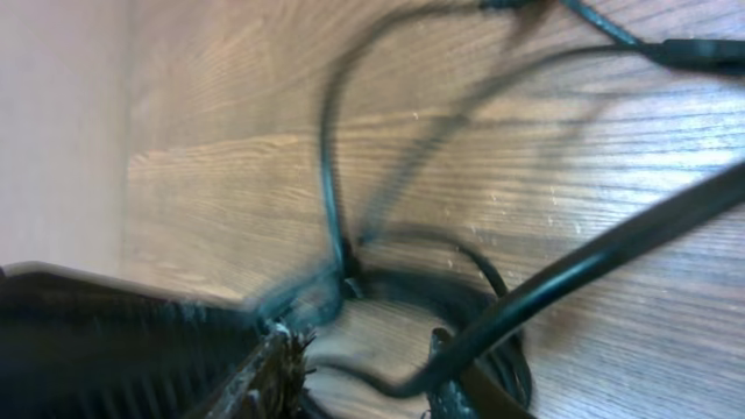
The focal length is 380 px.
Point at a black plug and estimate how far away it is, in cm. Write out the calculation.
Position in the image: (710, 56)
Endpoints: (692, 70), (693, 40)
Size in the image = sqrt((693 - 692)**2 + (70 - 40)**2) = 30 px
Actual size ~ 1.2 cm
Distance from the camera = focal length * actual size / size in the image = 380 * 1.2 / 30 = 15.2 cm
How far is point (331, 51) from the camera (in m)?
0.302
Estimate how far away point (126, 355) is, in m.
0.097
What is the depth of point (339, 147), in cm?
29.3
